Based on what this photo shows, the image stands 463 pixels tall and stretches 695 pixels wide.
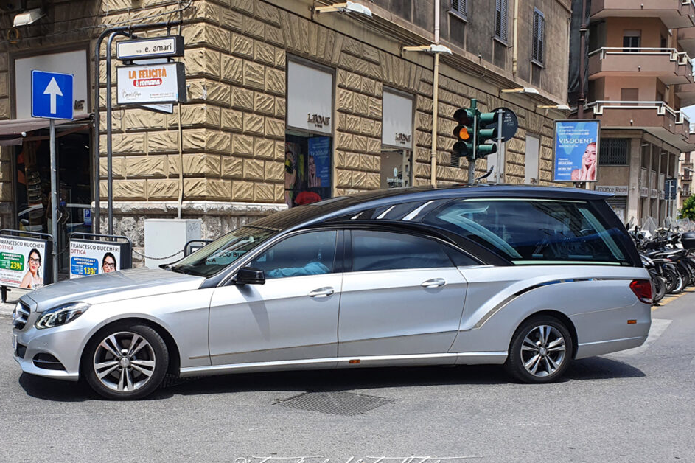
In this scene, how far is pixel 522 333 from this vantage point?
20.3 feet

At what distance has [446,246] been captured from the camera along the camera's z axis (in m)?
6.10

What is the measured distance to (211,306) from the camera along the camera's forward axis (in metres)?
5.45

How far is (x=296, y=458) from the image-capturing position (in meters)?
4.28

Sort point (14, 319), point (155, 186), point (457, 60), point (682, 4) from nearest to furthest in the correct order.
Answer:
point (14, 319)
point (155, 186)
point (457, 60)
point (682, 4)

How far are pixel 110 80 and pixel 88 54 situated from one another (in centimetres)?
220

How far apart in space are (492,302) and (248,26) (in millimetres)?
8665

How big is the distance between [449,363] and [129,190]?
8635 mm

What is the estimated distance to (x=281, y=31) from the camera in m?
13.7

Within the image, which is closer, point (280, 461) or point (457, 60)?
point (280, 461)

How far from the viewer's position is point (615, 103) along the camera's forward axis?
3900 centimetres

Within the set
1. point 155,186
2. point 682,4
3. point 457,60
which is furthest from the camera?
point 682,4

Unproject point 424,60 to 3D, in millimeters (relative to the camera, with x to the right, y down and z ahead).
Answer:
(2035, -4552, 18735)

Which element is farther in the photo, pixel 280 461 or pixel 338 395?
pixel 338 395

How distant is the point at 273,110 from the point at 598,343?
8754 millimetres

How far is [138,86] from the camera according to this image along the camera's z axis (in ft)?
36.8

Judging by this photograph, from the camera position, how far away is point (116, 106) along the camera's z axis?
12.9 metres

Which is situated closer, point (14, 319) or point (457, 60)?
point (14, 319)

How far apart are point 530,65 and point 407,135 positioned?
376 inches

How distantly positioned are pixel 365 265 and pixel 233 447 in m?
1.97

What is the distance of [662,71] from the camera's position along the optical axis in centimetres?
3829

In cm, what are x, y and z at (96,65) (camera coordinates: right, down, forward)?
(-417, -277, 1167)

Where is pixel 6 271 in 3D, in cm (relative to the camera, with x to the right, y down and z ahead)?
(-509, 60, 1041)
